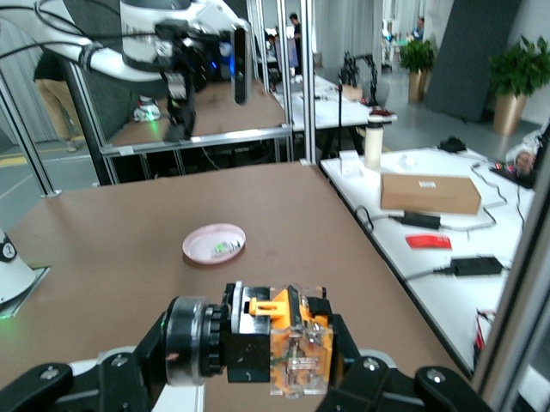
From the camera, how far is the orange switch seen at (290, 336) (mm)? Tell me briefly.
Roughly 122 millimeters.
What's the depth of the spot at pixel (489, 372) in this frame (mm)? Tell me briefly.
The depth is 470 millimeters.
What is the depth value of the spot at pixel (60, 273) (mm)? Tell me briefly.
Estimated at 943 millimeters.
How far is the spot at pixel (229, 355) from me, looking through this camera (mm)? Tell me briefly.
123 millimeters from the camera.
